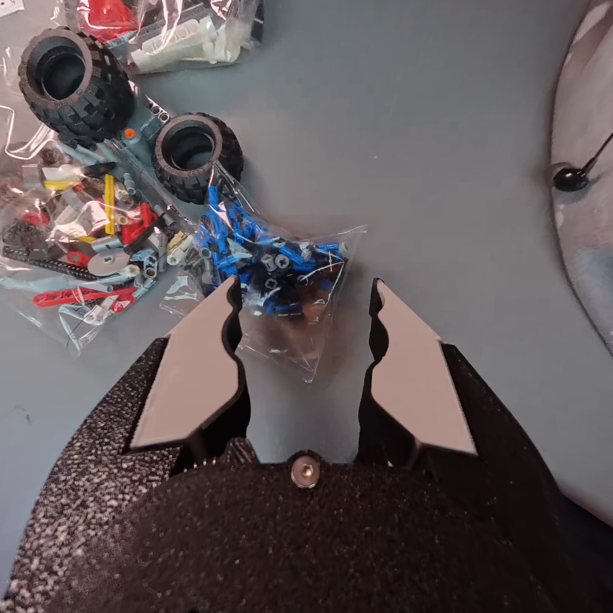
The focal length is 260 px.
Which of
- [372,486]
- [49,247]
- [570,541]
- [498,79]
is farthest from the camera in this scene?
[498,79]

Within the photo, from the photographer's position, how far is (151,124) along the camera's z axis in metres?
0.165

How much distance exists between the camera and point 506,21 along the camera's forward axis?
181mm

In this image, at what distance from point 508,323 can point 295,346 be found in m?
0.131

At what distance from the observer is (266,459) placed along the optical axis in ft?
0.511

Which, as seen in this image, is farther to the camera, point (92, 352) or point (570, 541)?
point (92, 352)

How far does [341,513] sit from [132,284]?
175 millimetres

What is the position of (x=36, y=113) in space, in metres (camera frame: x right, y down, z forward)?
(-0.152, -0.109, 0.145)

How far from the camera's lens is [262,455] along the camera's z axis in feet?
0.512

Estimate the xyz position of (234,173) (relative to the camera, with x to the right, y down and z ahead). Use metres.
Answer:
(-0.046, -0.085, 0.165)

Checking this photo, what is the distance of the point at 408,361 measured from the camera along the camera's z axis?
8.3 centimetres

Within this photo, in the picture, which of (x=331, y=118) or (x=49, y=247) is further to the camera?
(x=331, y=118)

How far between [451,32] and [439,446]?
26.9cm

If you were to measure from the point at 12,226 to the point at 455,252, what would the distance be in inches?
10.53

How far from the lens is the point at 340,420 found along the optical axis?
0.511 ft

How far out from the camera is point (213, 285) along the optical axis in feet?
0.542

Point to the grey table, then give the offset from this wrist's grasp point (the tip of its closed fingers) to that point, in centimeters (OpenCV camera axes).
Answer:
(398, 132), offset (6.3, -10.5, 2.4)

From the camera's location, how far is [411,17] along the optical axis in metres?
0.186
